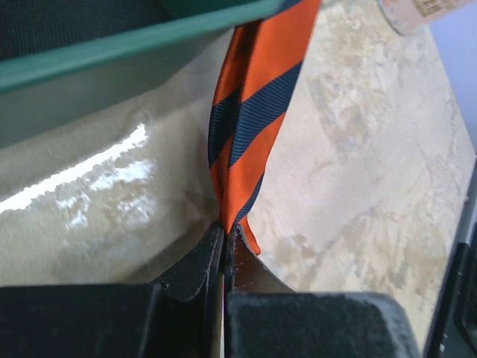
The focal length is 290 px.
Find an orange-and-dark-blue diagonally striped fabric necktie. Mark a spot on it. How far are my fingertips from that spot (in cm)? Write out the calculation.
Where the fingertips would meet: at (227, 229), depth ≈ 14.8 cm
Orange-and-dark-blue diagonally striped fabric necktie: at (265, 54), depth ≈ 12.2 cm
Ahead = object depth - fingertip depth = 12.2 - 14.8 = -2.6 cm
Right of the fingertips ≈ 1.8 cm
Down from the fingertips ≈ -7.8 cm
Straight-line distance = sqrt(ahead^2 + right^2 + down^2) = sqrt((-2.6)^2 + 1.8^2 + (-7.8)^2) = 8.4 cm
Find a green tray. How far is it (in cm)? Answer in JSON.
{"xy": [42, 78], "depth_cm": 5.5}
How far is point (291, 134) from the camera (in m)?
0.223
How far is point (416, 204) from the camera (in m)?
0.342
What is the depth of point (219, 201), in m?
0.138
